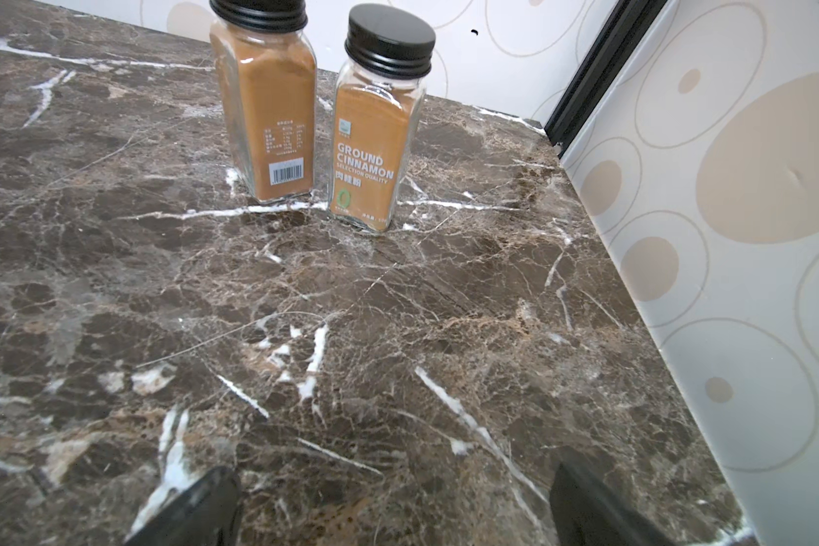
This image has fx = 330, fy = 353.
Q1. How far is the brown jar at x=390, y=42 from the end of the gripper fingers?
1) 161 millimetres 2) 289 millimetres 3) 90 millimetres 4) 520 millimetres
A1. 1)

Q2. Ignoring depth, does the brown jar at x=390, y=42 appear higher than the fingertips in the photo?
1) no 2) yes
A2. 2)

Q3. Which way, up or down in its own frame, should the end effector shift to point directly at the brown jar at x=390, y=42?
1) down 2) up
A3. 2)

